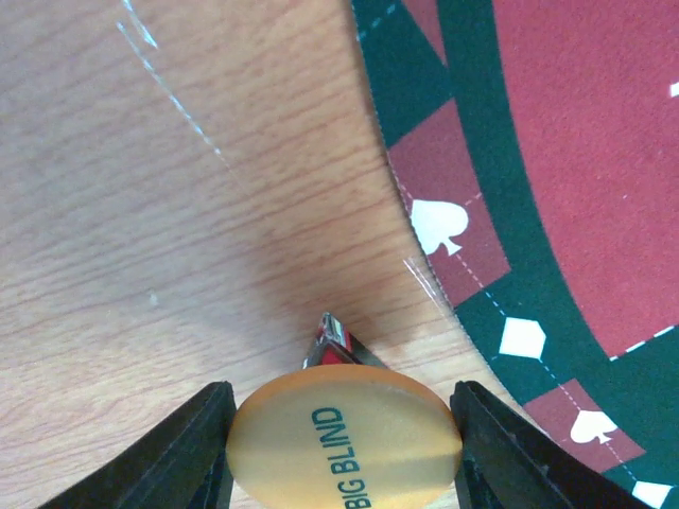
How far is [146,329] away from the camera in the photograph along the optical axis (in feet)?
0.368

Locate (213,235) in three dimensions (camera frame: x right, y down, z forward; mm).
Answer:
(-29, -5, 99)

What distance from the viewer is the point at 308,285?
0.346 feet

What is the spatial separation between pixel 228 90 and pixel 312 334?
6.4 cm

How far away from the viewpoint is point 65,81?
0.084 metres

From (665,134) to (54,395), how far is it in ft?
0.565

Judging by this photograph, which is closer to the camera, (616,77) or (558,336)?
(616,77)

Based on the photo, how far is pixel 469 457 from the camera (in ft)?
0.282

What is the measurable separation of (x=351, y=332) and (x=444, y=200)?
0.043 meters

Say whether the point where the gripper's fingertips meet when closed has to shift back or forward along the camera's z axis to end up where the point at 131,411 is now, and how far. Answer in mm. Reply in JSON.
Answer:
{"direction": "forward", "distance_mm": 32}

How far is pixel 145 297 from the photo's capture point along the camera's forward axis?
0.108 metres

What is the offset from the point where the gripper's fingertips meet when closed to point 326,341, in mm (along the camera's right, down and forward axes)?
(-4, -14, 5)

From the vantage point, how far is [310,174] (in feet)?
0.302

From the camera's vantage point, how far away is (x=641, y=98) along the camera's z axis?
82 millimetres

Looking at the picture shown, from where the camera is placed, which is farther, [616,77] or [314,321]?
[314,321]

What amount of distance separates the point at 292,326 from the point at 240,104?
0.057 meters

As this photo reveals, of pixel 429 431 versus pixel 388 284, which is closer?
pixel 429 431

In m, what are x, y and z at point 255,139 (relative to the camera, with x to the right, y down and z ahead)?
(-0.017, -0.025, 0.089)

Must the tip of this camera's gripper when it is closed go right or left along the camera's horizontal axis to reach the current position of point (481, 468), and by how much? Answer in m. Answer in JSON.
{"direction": "right", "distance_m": 0.026}

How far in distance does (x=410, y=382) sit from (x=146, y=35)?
0.086 m

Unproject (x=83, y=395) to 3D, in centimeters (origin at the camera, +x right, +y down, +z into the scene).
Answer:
(-7.6, 4.2, 12.4)

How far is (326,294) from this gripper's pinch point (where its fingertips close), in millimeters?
28

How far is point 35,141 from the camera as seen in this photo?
90 millimetres

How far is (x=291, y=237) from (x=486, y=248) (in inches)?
1.82

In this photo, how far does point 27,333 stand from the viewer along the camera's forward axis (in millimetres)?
114
